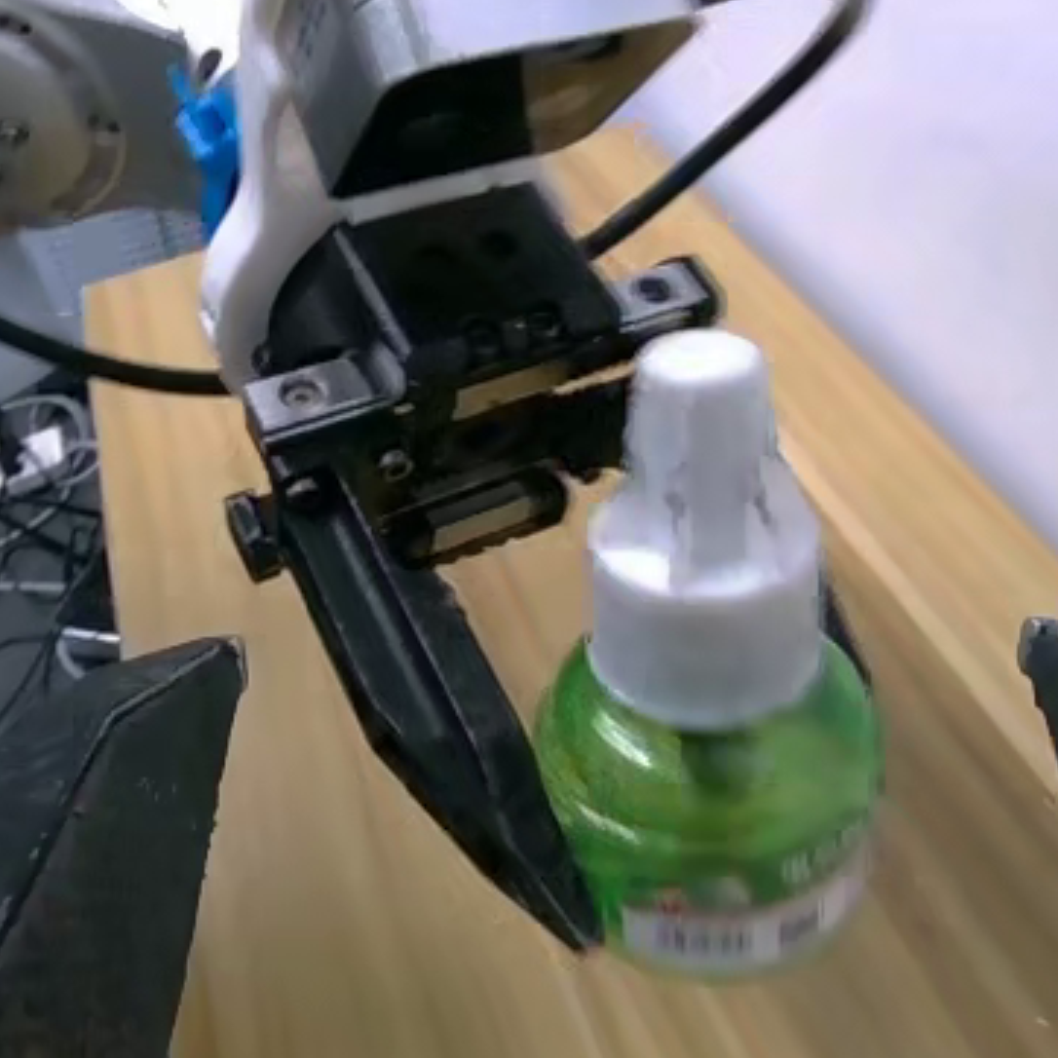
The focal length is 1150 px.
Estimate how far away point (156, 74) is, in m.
0.22
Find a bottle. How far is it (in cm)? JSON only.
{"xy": [679, 708], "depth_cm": 13.4}
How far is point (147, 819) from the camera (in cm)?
7.9
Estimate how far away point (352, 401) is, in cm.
15.9
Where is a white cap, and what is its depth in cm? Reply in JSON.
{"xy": [705, 542], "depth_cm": 12.5}
